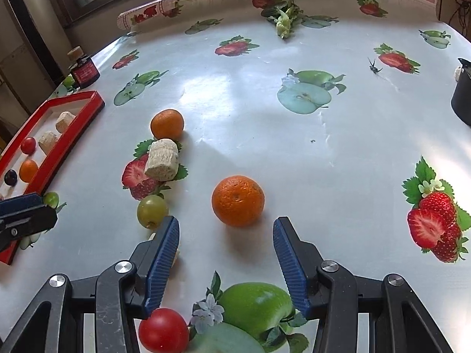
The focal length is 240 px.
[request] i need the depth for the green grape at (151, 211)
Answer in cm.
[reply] 16.8 cm or so.
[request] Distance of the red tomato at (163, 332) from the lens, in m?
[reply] It's roughly 0.107 m from the lens.
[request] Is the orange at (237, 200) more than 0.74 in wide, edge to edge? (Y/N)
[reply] Y
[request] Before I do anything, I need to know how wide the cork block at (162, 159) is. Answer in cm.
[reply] Somewhere near 2.8 cm.
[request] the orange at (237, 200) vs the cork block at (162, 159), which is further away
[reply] The cork block is farther.
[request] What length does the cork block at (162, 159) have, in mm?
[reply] around 40 mm
